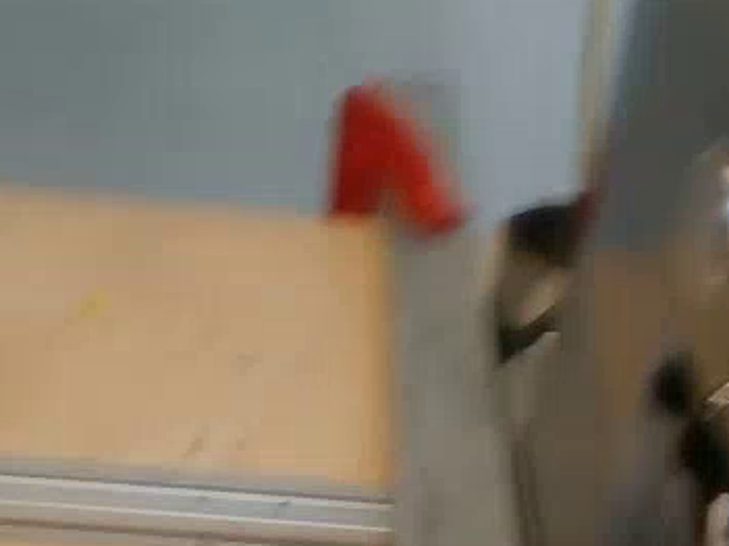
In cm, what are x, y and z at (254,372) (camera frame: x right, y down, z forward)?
(-6.2, 5.6, 70.4)

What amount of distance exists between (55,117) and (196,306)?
16.64 inches

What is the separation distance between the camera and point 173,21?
3.410ft

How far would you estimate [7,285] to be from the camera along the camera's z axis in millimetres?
739

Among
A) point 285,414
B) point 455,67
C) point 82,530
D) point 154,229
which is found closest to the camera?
point 82,530

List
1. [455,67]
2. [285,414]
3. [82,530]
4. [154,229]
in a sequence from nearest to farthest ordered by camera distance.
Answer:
1. [82,530]
2. [285,414]
3. [154,229]
4. [455,67]

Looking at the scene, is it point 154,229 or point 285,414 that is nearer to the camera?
point 285,414

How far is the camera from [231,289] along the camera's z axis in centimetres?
76.4

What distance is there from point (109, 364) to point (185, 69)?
0.435 m

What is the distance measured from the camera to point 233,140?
110.8 cm

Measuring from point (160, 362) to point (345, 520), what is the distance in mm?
164

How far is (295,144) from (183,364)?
17.26 inches

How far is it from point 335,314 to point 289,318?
0.029 meters

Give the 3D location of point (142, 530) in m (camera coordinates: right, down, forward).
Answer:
(-0.106, 0.123, 0.587)

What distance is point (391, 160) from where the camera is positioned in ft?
2.714

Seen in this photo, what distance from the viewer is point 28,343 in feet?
2.291

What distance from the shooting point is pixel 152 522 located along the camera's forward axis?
59.3 centimetres

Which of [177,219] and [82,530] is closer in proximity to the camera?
[82,530]

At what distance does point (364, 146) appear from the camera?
0.845 meters

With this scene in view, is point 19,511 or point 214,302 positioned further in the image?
point 214,302

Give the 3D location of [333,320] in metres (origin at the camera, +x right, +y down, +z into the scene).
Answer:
(-0.018, 0.028, 0.752)

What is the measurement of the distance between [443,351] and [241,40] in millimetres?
469

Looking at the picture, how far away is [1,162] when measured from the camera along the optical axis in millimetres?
1127
